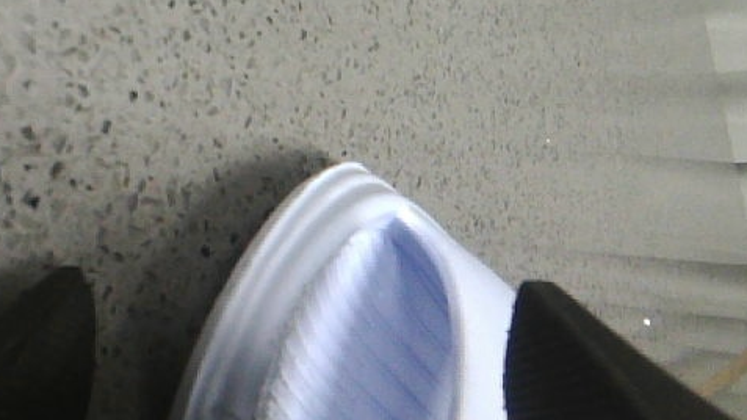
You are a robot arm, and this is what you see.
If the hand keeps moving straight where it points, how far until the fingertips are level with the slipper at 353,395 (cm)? About 3.3 centimeters
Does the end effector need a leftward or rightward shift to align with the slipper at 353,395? Right
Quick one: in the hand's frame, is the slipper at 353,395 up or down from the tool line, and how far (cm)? 4.0 centimeters down
